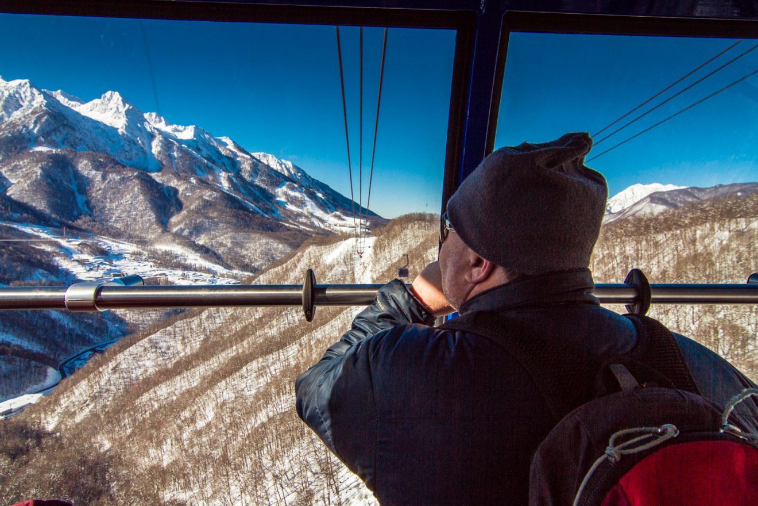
distance the gray knit beanie at pixel 532,206 to the backpack shoulder strap at pixel 537,359 (millimetres) ... 215
distance the spot at 569,218 to the spot at 352,398 (millimetres) ... 406
distance the spot at 557,249 to the spot at 550,259 (millimetres) ... 17
depth reading for the gray knit beanie at pixel 532,206 (millimetres) ... 627
